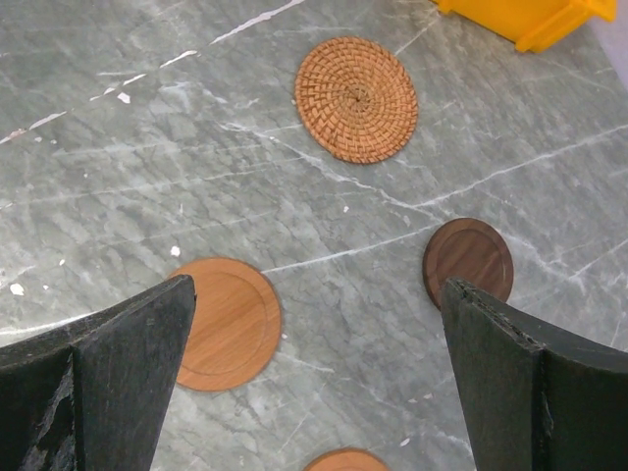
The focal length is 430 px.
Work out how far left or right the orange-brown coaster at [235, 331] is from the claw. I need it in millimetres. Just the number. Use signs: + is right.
-63

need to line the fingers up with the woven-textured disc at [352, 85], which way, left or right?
right

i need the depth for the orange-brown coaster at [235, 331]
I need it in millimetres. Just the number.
294

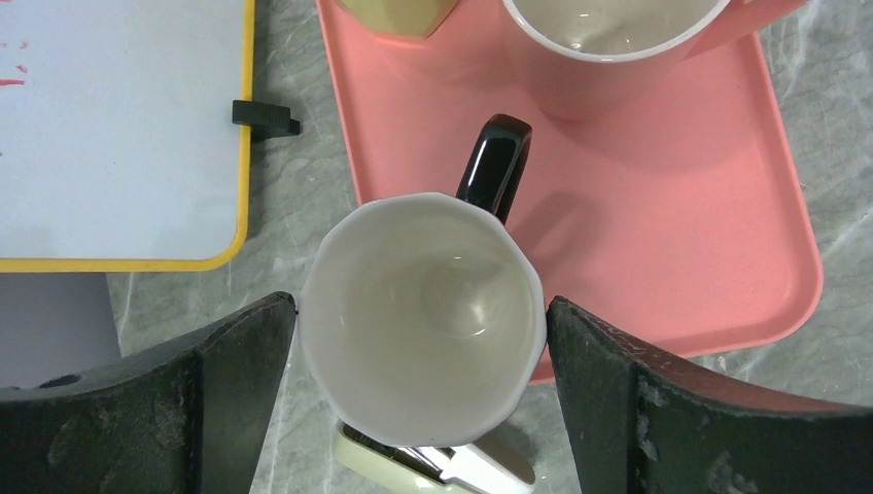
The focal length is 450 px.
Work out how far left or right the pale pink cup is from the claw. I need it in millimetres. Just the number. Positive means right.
59

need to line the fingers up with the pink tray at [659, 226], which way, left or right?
right

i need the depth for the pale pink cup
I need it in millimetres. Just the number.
164

